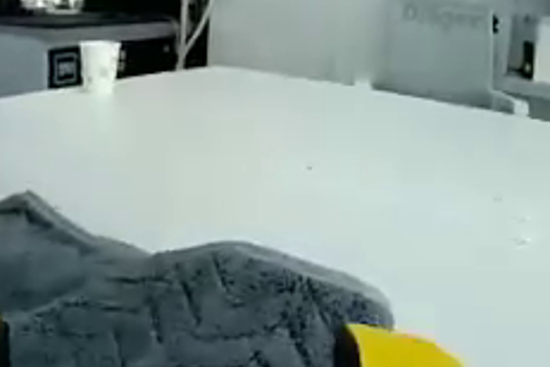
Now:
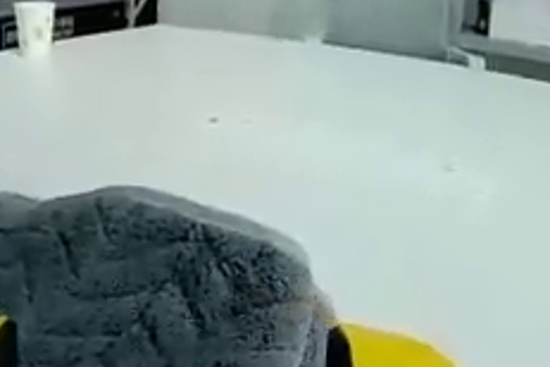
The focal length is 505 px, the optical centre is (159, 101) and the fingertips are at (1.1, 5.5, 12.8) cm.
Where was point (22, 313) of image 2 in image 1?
[152, 352]
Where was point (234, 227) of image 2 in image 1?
[331, 279]
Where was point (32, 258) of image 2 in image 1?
[158, 304]
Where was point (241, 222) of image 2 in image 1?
[335, 275]
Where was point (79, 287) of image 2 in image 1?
[201, 330]
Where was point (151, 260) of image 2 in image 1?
[264, 308]
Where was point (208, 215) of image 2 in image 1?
[308, 269]
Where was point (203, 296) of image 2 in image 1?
[308, 338]
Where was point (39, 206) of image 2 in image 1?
[155, 256]
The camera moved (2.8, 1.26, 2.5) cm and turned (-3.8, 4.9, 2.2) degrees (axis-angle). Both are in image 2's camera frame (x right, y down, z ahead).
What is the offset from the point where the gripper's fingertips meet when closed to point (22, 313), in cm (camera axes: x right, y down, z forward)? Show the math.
Same point in image 1: (152, 352)
Lens distortion: too large to triangulate
Depth: about 13.5 cm
Right of the camera: about -4.0 cm
Down from the camera: about 6.2 cm
Offset = (right, down, depth) - fingertips = (-4.0, 6.2, 13.5) - (1.1, 5.5, 12.8) = (-5.1, 0.7, 0.7) cm
If I closed now, would that point be between the fingertips? no
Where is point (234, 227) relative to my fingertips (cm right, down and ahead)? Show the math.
Same point in image 1: (331, 279)
Lens distortion: too large to triangulate
Depth: about 15.9 cm
Right of the camera = (x - centre x) * depth / focal length = (234 - 159) * 15.9 / 505 = 2.4 cm
Down from the camera = (y - centre y) * depth / focal length = (227 - 101) * 15.9 / 505 = 4.0 cm
Offset = (right, down, depth) - fingertips = (2.4, 4.0, 15.9) - (1.1, 5.5, 12.8) = (1.3, -1.5, 3.1) cm
If I closed now, would that point be between the fingertips? no
